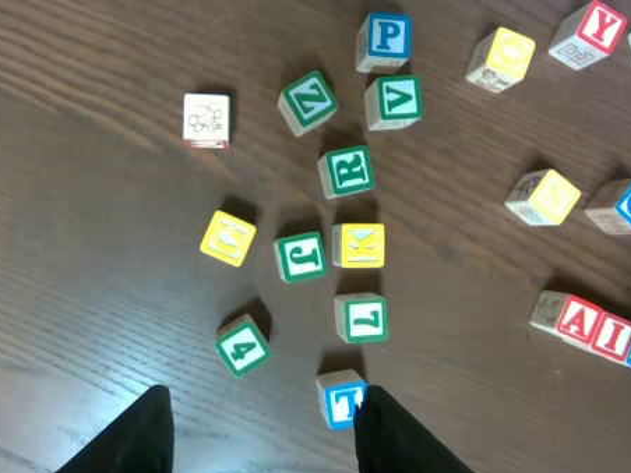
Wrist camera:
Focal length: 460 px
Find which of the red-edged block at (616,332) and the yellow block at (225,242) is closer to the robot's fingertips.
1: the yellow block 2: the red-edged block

1: the yellow block

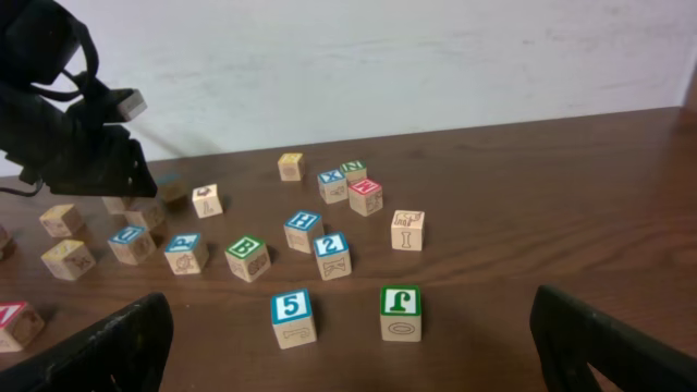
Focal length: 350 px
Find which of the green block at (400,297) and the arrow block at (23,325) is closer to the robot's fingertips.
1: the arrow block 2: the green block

2: the green block

